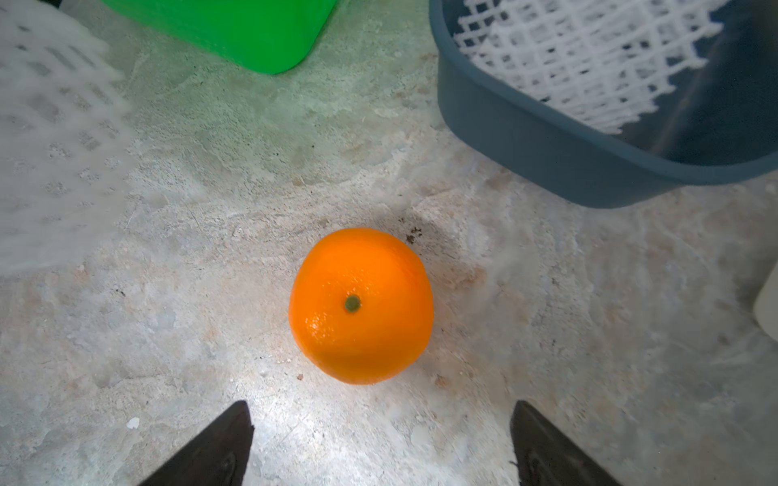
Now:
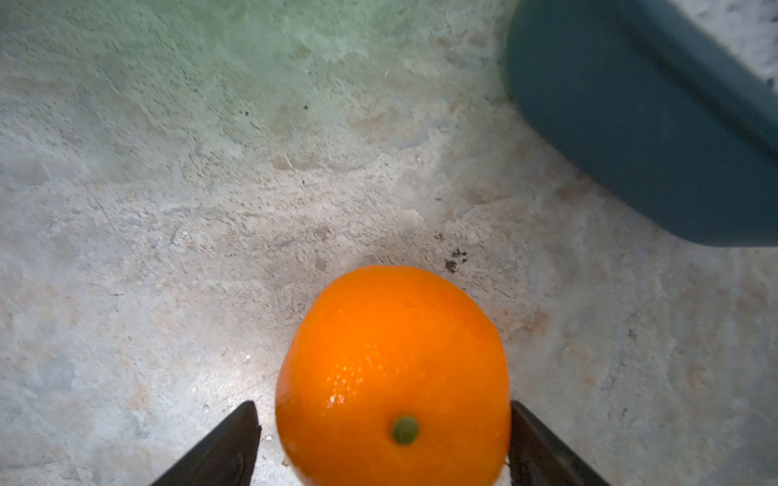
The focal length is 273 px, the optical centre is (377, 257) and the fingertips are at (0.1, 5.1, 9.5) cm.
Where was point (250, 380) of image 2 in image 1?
[278, 321]
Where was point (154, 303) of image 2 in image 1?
[221, 273]
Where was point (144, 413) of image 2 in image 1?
[213, 343]
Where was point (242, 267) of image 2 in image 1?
[273, 248]
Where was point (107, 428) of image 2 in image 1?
[192, 353]
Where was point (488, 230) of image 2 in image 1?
[436, 213]
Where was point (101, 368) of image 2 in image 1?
[190, 314]
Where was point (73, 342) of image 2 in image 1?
[176, 299]
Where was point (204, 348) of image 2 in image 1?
[249, 300]
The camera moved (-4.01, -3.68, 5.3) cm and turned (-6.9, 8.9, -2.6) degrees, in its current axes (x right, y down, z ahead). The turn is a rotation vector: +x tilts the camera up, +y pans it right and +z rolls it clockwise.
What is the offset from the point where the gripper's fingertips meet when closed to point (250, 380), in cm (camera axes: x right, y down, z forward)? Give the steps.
Match in image 1: (278, 321)
Lens distortion: small
Without the rotation = (278, 321) rotated by (6.9, -8.9, 2.6) degrees = (227, 285)
Shift in y = 285 − 380 = -95 px
Pixels from centre = 285 − 257 = 28 px
Depth = (focal length × move down − pixels from centre × move ahead) / shift = (273 × (-3.68) − 28 × 5.3) / (-95) = (-1004.64 − 148.4) / (-95) = -1153.04 / (-95) = 12.1 cm
Right of the camera ≈ -5.6 cm
Down from the camera ≈ 5.1 cm
From the fingertips = (right, down, depth) − fingertips = (-5.6, 5.1, 12.1) − (0.1, 5.1, 9.5) = (-5.7, 0.0, 2.6) cm
Is that point where the fingertips would close? no
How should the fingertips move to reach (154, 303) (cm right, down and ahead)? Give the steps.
Match in image 1: (221, 273)
Lens distortion: small
Without the rotation = (221, 273) rotated by (6.9, -8.9, 2.6) degrees = (158, 231)
Shift in y = 231 − 303 = -72 px
Pixels from centre = 231 − 257 = -26 px
Depth = (focal length × move down − pixels from centre × move ahead) / shift = (273 × (-3.68) − (-26) × 5.3) / (-72) = (-1004.64 − (-137.8)) / (-72) = -866.84 / (-72) = 12.0 cm
Right of the camera = (x − centre x) × depth / focal length = (154 − 377) × 12.0 / 273 = -9.8 cm
Down from the camera = (y − centre y) × depth / focal length = (303 − 257) × 12.0 / 273 = 2.0 cm
From the fingertips = (right, down, depth) − fingertips = (-9.8, 2.0, 12.0) − (0.1, 5.1, 9.5) = (-9.9, -3.1, 2.5) cm
Is that point where the fingertips would close? no
